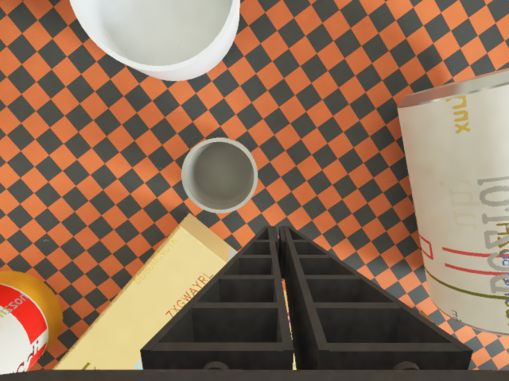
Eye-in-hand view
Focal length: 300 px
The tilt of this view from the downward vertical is 11°.
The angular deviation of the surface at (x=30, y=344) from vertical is 0°.
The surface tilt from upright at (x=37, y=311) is 1°.
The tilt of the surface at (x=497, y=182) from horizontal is 27°.
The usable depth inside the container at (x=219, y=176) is 3 cm.
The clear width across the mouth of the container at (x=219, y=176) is 4 cm.
